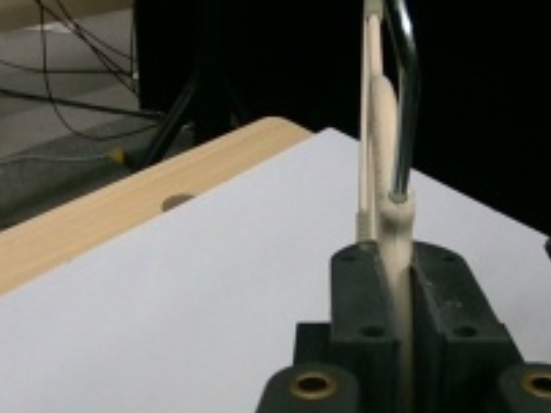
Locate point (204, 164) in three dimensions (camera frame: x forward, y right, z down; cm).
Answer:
(73.3, -8.3, -5.0)

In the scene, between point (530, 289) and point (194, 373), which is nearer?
point (194, 373)

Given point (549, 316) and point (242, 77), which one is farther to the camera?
point (242, 77)

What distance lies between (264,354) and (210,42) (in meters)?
1.23

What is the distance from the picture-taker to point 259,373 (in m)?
0.46

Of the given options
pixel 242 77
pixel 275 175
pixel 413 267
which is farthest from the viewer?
pixel 242 77

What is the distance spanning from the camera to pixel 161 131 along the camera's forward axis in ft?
5.52

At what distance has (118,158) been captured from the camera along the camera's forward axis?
1.89 meters

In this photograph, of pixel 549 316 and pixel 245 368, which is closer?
pixel 245 368

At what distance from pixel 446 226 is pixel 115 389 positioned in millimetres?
383

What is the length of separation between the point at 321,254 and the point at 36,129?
164.4 centimetres

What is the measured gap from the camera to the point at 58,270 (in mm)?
539

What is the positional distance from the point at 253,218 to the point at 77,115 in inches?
63.87

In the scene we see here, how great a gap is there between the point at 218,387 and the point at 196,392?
0.055 feet

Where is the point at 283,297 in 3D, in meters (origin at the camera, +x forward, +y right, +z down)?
(0.534, 0.009, 0.083)

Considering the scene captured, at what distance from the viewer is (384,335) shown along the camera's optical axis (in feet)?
0.26

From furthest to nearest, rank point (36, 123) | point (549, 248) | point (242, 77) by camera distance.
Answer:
point (36, 123), point (242, 77), point (549, 248)

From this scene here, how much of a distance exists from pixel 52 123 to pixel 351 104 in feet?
3.63

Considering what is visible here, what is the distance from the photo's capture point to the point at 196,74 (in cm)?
163.2

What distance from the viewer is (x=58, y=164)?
1.85m

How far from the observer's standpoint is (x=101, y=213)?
0.64m

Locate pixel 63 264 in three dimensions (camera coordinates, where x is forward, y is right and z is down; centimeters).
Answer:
(54.5, -18.5, 5.3)

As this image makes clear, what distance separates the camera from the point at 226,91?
1.65 meters
